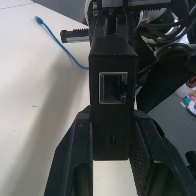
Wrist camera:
Before I pick it up, is the small black box @ (111, 102) wider than 2 in?
(A) No
(B) Yes
A
How far from the camera would you say the small black box @ (111, 102) is?
(A) 3.0 in
(B) 2.0 in
A
Next: overall length of the small black box @ (111, 102).
(A) 1.4 in
(B) 2.7 in
(C) 5.4 in
(D) 10.5 in
B
